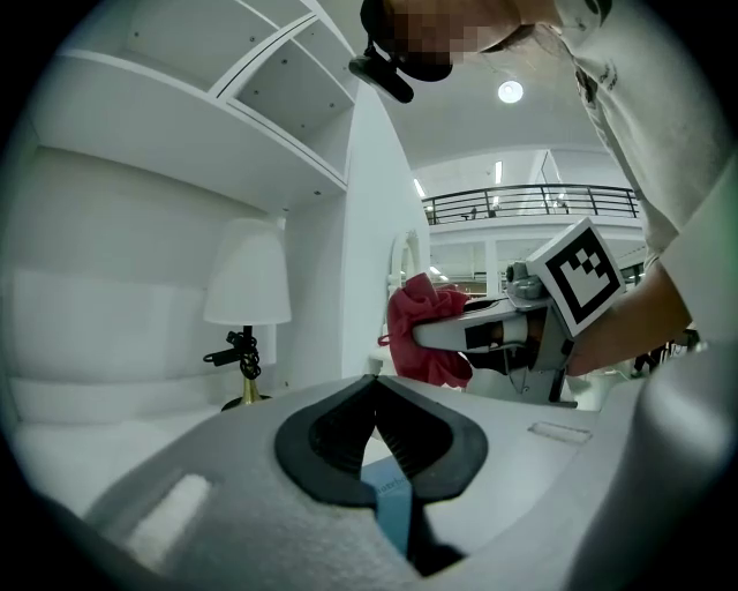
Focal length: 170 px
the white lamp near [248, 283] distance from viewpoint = 0.230 m
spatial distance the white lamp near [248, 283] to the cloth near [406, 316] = 0.229 m
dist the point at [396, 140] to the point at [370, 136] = 0.575 m
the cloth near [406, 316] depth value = 0.161 m
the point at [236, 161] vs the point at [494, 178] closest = the point at [236, 161]
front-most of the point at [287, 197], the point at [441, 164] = the point at [287, 197]
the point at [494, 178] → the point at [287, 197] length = 5.907 m
